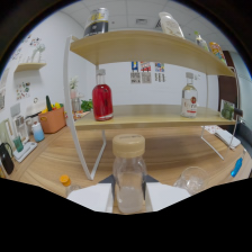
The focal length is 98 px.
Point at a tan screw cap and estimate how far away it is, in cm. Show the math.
Position in the image: (128, 145)
Endpoints: (113, 146), (144, 146)
Span in pixels = 144 - 113 = 31 px
Real span: about 2.9 cm
Depth = focal length * real span / span in pixels = 98 * 2.9 / 31 = 9.2 cm
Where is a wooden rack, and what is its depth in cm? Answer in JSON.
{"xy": [146, 115], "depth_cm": 20.4}
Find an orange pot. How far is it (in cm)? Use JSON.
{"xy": [52, 119], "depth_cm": 49.6}
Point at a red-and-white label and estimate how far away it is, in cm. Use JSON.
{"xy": [190, 101], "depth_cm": 16.2}
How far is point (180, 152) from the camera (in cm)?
31.7
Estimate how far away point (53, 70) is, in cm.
77.7
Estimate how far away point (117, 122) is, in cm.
17.3
